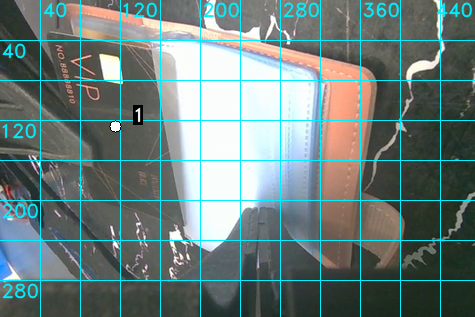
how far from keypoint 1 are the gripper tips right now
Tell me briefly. 7 centimeters.
